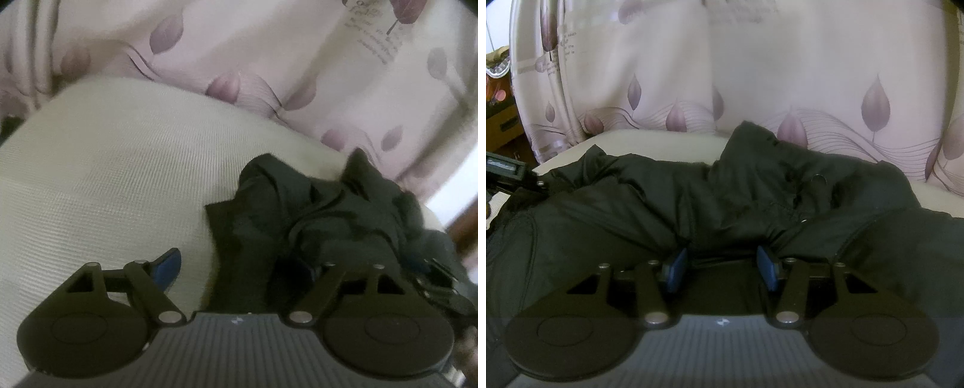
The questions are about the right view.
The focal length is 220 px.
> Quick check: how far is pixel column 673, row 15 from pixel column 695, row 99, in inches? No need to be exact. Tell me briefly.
distance from pixel column 673, row 15 to pixel column 695, row 99 is roughly 8 in
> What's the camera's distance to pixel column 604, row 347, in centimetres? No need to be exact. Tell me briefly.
Looking through the camera, pixel column 604, row 347 is about 4 cm away.
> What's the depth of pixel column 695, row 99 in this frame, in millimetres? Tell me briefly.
Pixel column 695, row 99 lies at roughly 429 mm from the camera.
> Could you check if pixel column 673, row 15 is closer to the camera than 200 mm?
No
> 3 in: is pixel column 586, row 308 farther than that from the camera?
No
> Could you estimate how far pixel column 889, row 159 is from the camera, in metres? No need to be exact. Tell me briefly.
Measured from the camera, pixel column 889, row 159 is 0.32 m away.
